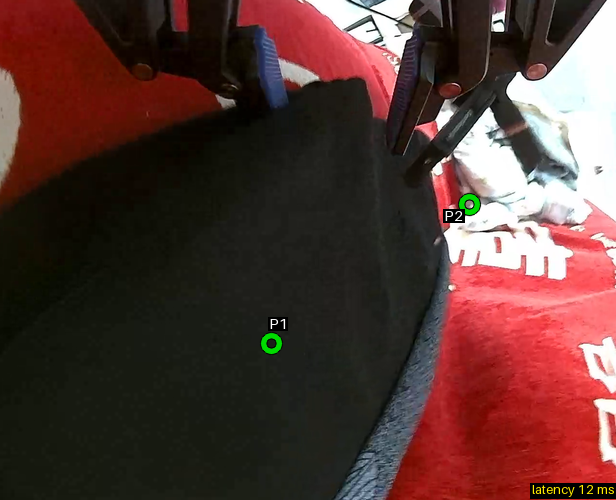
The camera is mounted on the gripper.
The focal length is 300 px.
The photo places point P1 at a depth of 10.1 cm.
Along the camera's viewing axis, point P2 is 62.7 cm out.
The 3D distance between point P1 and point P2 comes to 67.2 cm.
